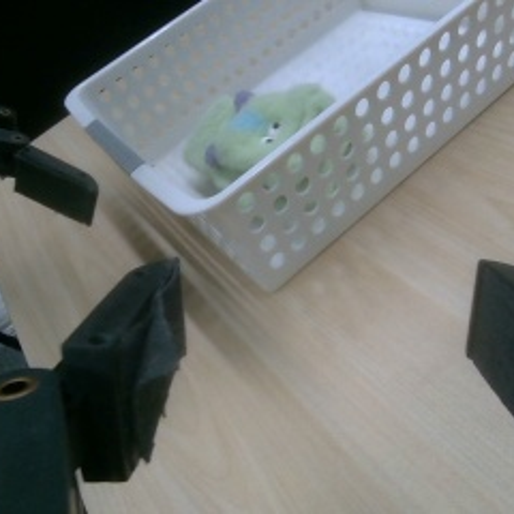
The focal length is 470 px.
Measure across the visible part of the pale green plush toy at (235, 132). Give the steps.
Physical span ≈ 8.9 cm
Edges: (193, 166), (294, 86)
Apparent span = √((294 − 193)² + (166 − 86)²) = 129 px
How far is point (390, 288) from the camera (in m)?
0.242
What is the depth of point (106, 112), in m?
0.352
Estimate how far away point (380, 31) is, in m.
0.398
